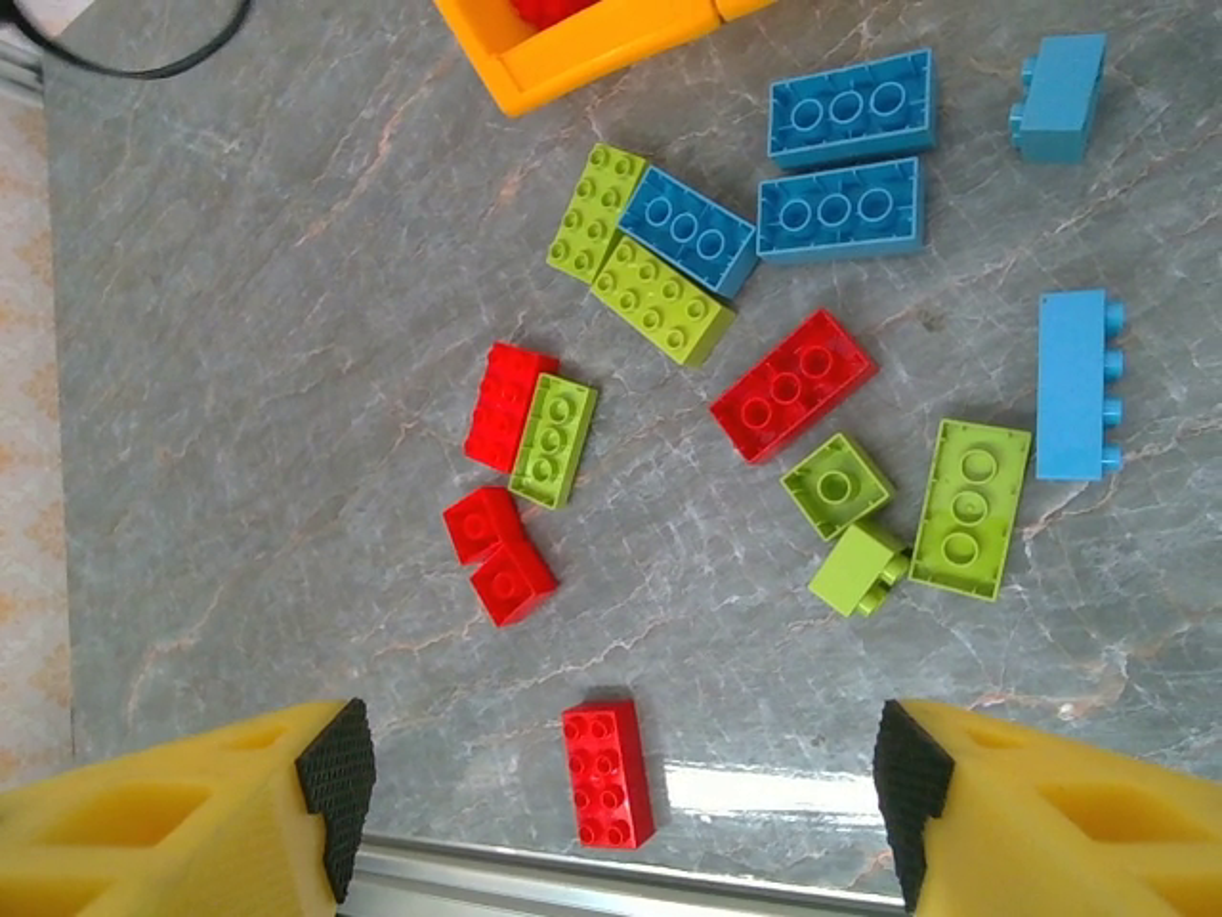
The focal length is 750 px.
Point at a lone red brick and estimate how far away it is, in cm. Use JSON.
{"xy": [610, 772], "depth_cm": 34.9}
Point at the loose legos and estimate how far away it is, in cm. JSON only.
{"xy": [793, 388], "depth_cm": 31.4}
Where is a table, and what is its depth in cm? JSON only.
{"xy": [231, 383], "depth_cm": 54.5}
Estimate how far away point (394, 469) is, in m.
0.455
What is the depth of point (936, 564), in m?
0.287
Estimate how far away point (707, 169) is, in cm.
35.3
